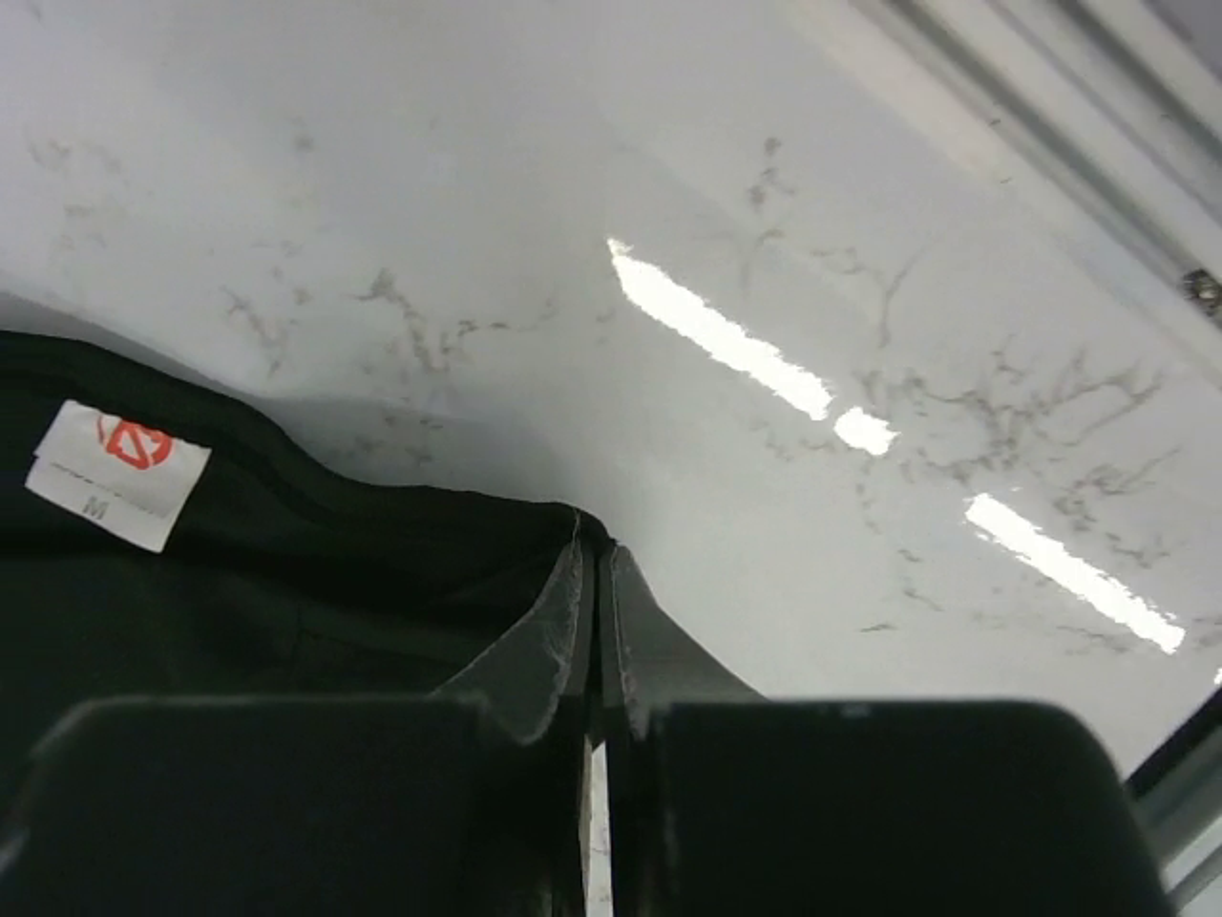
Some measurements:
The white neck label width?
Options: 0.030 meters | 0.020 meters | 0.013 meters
0.030 meters
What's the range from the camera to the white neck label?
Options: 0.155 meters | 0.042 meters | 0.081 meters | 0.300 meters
0.155 meters
